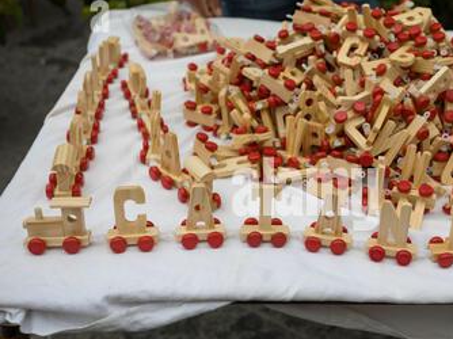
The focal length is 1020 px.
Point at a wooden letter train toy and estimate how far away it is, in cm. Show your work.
Location: (58, 227)
Opposite edges: (25, 243), (90, 204)
Apparent size = √((90 - 25)² + (243 - 204)²) = 76 px
True size ≈ 7.1 cm
Depth = focal length × true size / apparent size = 1020 × 7.1 / 76 = 95.3 cm
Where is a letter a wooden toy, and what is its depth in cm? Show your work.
Location: (130, 228)
Opposite edges: (125, 186), (140, 250)
Apparent size = √((140 - 125)² + (250 - 186)²) = 66 px
True size ≈ 6.2 cm
Depth = focal length × true size / apparent size = 1020 × 6.2 / 66 = 95.8 cm
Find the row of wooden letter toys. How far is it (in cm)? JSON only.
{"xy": [316, 236], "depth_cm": 96.4}
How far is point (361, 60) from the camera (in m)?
1.113
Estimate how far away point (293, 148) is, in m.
1.101
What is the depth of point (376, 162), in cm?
106.8
